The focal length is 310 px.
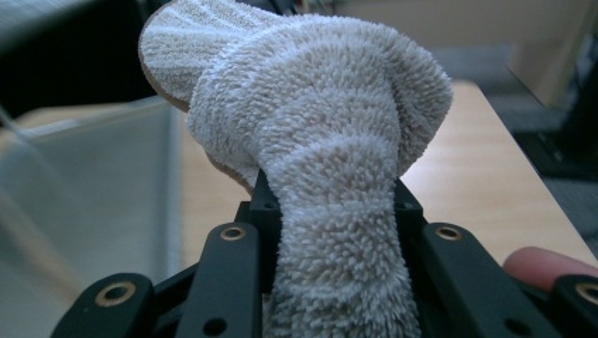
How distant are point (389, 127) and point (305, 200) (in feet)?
0.10

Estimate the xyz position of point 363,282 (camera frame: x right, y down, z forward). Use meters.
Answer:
(0.014, 0.025, 0.068)

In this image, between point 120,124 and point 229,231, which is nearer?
point 229,231

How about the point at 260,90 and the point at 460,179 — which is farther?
the point at 460,179

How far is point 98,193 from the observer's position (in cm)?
35.8

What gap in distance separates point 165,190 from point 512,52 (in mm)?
2211

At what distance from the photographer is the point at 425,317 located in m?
0.07

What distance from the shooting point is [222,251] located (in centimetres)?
6.7

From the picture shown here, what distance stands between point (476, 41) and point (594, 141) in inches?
24.12

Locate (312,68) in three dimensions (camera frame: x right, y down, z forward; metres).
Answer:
(0.004, -0.027, 0.084)

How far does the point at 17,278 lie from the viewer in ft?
0.90

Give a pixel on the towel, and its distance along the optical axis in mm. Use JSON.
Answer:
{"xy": [310, 114], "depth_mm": 81}

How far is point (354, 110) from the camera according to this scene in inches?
3.15

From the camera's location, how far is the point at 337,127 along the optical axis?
0.08 meters

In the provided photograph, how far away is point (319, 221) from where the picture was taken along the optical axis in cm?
7.3

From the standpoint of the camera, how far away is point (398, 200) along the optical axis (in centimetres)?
8.2

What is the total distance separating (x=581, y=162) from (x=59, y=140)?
1.63 metres

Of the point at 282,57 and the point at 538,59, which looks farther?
the point at 538,59
